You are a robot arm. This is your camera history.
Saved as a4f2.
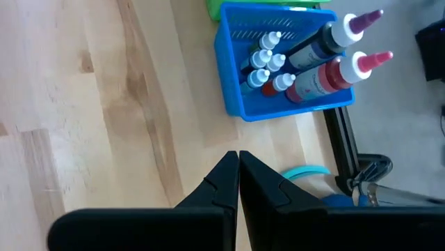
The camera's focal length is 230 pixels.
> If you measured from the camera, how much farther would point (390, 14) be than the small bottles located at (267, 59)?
170.2 cm
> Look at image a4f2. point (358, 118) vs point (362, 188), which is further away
point (358, 118)
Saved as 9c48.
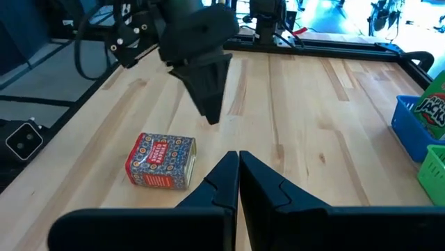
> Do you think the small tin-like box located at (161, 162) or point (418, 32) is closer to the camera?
the small tin-like box located at (161, 162)
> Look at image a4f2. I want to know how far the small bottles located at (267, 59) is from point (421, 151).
234.4 cm
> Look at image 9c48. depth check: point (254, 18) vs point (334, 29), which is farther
point (334, 29)
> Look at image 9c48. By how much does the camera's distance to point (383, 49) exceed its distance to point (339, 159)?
27.4 cm
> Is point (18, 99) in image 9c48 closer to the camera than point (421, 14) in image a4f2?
yes
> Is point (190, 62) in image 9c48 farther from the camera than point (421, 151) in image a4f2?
no
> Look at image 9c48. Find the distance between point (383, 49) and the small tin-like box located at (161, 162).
68.4 cm
